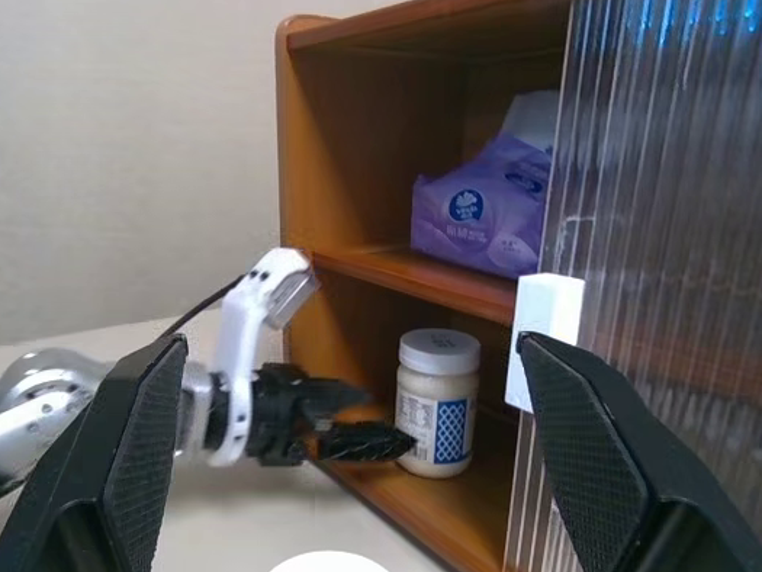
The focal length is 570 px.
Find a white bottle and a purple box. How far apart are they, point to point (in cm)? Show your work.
White bottle: pixel (439, 382), depth: about 36.3 cm
Purple box: pixel (478, 218), depth: about 32.8 cm
Offset across the image: about 9.9 cm
Depth offset = 36.3 - 32.8 = 3.5 cm
Distance = sqrt(offset across the image^2 + depth offset^2) = sqrt(9.9^2 + 3.5^2) = 10.5 cm
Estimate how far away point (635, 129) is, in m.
0.200
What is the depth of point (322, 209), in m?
0.390
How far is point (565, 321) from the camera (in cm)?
22.4
